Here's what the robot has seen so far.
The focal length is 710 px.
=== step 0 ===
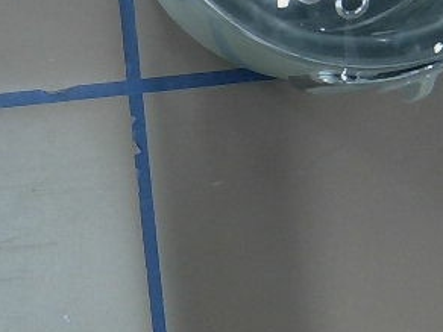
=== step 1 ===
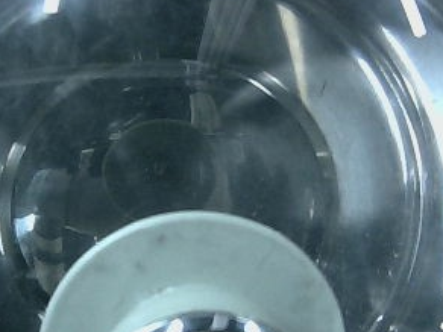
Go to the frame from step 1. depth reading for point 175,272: 15.3 cm.
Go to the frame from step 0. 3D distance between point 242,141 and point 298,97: 4.9 cm.
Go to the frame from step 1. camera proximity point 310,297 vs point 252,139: Point 310,297.
